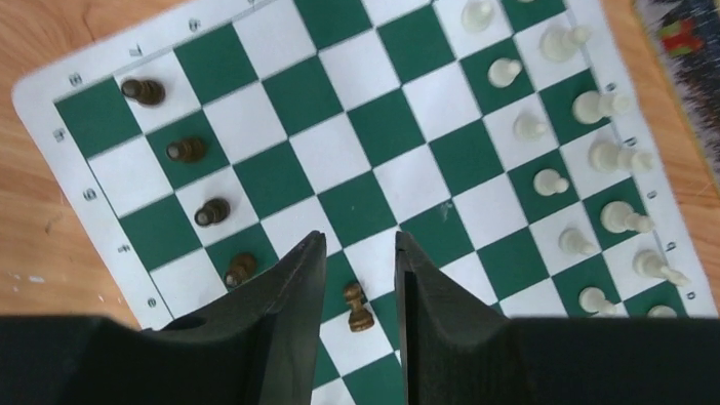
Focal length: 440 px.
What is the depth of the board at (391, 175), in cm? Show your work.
Real size ≈ 33.8 cm
Opposite edges: (116, 281), (632, 84)
Apparent size = √((632 − 116)² + (281 − 84)²) = 552 px
Depth = focal length × real size ÷ apparent size = 440 × 33.8 ÷ 552 = 26.9 cm
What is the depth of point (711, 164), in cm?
27.9
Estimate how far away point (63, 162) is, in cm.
25.6
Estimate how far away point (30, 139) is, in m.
0.254
